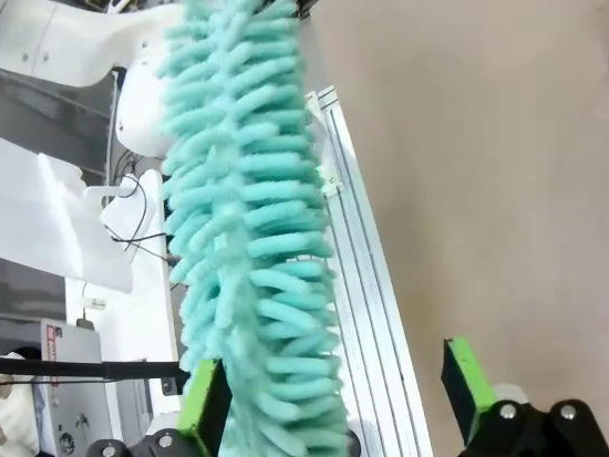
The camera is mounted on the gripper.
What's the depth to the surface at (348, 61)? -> The camera sees the surface at (348, 61) at a depth of 0.614 m.
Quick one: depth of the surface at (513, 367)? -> Looking through the camera, the surface at (513, 367) is about 0.379 m away.
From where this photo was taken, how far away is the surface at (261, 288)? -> The distance from the camera to the surface at (261, 288) is 0.166 m.
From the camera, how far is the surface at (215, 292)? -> The surface at (215, 292) is at a depth of 0.171 m.
